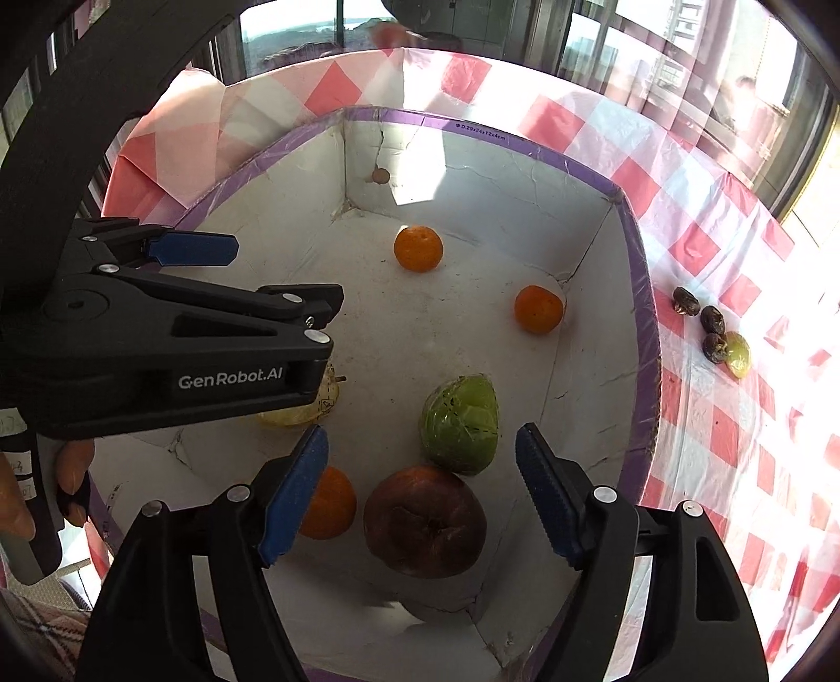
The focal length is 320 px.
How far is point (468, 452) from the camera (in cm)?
15.6
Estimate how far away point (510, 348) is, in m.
0.25
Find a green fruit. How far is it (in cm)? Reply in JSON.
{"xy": [459, 420], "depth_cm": 15.9}
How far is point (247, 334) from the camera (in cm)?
7.7
